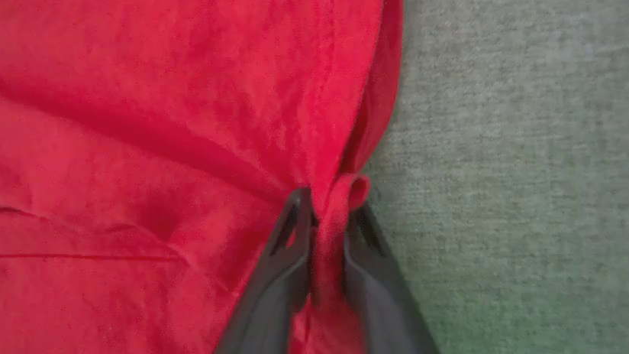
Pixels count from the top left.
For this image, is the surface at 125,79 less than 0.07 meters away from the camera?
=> no
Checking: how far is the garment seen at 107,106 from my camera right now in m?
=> 0.110
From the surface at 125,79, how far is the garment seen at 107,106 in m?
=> 0.010
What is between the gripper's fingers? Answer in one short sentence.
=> A fold of the cloth is between the gripper's fingers.
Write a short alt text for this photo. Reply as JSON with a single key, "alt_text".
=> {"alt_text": "Close-up of a gripper's dark fingers pinching the edge of a piece of fabric on a flat surface."}
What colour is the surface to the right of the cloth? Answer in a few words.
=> Greyish green
